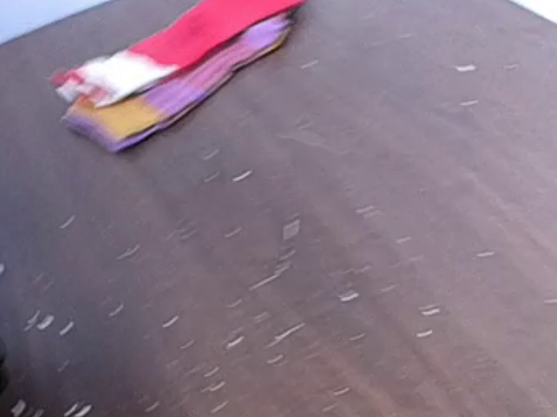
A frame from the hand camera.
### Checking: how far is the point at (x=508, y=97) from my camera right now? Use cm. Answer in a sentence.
The point at (x=508, y=97) has a depth from the camera of 44.6 centimeters.

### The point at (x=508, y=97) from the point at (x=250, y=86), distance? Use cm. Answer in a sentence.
A straight line from the point at (x=508, y=97) to the point at (x=250, y=86) would be 22.2 centimeters long.

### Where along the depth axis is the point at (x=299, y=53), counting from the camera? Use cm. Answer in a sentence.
The point at (x=299, y=53) has a depth from the camera of 50.3 centimeters.

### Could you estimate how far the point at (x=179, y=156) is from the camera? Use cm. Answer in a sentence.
The camera sees the point at (x=179, y=156) at a depth of 40.8 centimeters.

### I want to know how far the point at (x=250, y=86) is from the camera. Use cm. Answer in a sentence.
From the viewpoint of this photo, the point at (x=250, y=86) is 46.7 centimeters away.

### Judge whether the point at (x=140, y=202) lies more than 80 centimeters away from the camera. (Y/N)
N

